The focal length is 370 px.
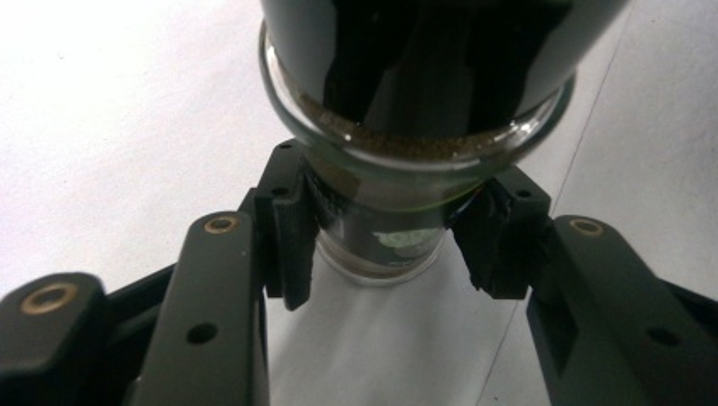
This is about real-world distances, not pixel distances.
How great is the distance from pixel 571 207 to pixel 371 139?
0.363ft

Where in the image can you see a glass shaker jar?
[415,110]

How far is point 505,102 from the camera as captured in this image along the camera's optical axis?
1.36 inches

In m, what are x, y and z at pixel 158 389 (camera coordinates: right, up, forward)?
(-0.017, -0.015, 0.030)

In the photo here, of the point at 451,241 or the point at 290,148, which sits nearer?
the point at 290,148

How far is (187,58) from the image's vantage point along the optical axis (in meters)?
0.15

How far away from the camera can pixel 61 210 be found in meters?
0.12

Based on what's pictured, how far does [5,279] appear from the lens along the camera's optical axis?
0.372 ft

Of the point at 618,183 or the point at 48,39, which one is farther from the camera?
the point at 48,39

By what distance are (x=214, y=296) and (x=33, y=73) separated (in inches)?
6.45

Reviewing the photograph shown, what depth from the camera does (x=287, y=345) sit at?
0.11m

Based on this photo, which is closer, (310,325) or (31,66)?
(310,325)

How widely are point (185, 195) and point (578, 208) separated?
0.439ft

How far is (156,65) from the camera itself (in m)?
0.15

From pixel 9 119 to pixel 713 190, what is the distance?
25.5 centimetres

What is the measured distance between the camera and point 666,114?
0.14 metres

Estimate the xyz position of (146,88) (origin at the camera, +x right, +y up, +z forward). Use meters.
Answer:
(-0.083, 0.045, 0.142)

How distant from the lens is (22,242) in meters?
0.12
